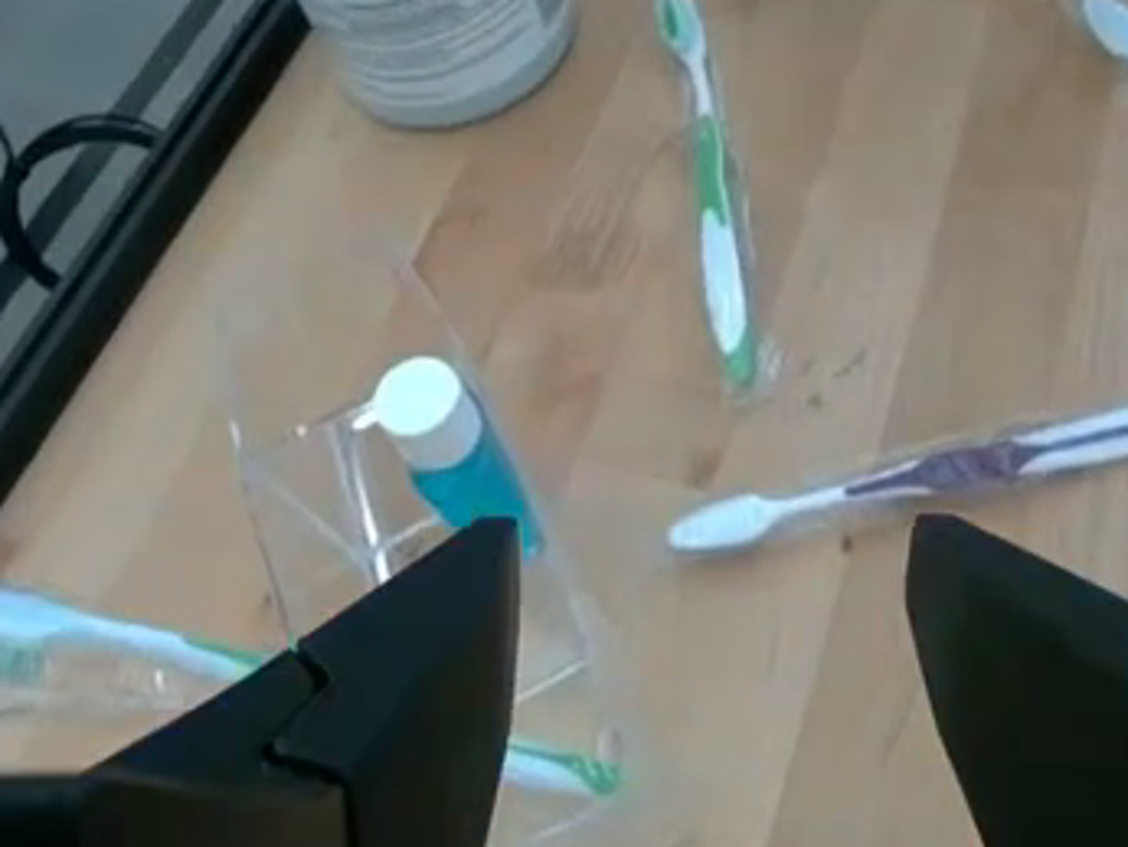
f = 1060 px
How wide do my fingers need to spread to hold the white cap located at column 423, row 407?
0.8 inches

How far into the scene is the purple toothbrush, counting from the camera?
12.2 inches

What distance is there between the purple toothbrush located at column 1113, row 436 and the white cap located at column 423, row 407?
7.9 inches

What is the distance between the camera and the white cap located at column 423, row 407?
10.3 inches

